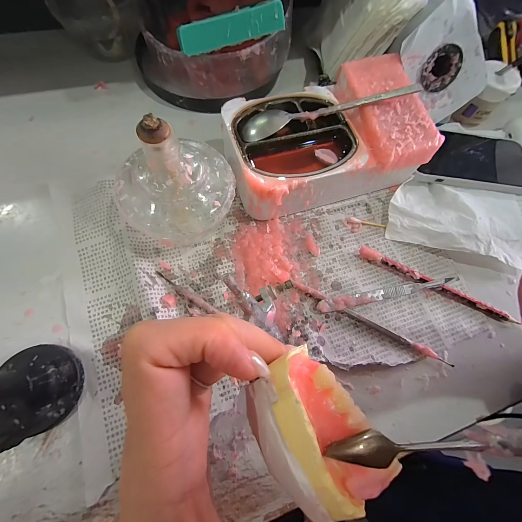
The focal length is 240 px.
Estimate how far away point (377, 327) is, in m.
0.215
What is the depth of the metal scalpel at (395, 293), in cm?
22.7
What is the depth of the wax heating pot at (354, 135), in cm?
24.8
